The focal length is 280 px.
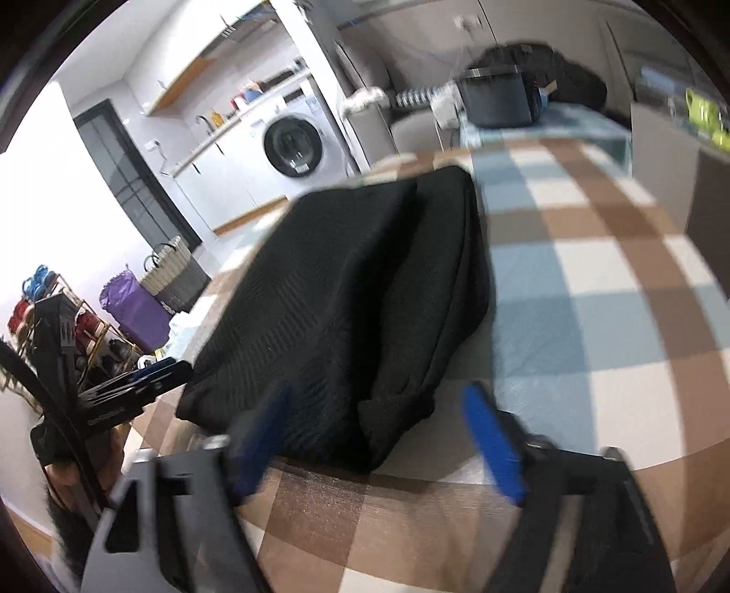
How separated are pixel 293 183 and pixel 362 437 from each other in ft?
7.683

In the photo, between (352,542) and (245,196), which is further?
(245,196)

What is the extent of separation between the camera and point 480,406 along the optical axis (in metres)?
0.101

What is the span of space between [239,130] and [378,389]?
8.502ft

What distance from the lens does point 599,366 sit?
150mm

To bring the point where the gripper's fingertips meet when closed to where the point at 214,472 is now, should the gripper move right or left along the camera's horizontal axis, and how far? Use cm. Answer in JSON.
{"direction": "left", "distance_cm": 4.6}

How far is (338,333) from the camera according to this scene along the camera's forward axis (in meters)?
0.189

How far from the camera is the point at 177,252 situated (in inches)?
52.78

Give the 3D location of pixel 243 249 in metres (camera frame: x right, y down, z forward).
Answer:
(-0.249, -0.121, 0.466)

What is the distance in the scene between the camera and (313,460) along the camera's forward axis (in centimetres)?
15.3

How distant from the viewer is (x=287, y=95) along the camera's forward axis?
1457 millimetres

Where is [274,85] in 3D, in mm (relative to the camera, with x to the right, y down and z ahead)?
(-801, -1778, 1504)

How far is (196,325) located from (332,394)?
31.1cm

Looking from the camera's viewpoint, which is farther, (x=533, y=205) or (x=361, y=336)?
(x=533, y=205)

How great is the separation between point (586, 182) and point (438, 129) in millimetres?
1325

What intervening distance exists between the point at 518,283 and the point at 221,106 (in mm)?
3356

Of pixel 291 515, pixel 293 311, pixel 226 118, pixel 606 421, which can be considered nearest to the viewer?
pixel 606 421

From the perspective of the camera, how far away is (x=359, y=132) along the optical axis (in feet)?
4.709

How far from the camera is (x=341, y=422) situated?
150 millimetres

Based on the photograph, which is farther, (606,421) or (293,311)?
(293,311)

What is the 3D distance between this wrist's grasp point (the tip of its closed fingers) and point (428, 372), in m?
0.047

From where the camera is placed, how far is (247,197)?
2.401 metres

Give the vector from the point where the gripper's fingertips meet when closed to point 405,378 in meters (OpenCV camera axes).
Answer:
(0.016, 0.004, 0.042)

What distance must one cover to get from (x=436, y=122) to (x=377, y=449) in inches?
65.26

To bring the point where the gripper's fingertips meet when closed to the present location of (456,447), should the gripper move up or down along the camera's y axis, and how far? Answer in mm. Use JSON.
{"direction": "down", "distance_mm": 50}

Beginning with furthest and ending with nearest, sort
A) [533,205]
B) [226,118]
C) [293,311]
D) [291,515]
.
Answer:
[226,118]
[533,205]
[293,311]
[291,515]

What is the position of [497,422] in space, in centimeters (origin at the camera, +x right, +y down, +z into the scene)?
(4.3, 3.8, 8.8)
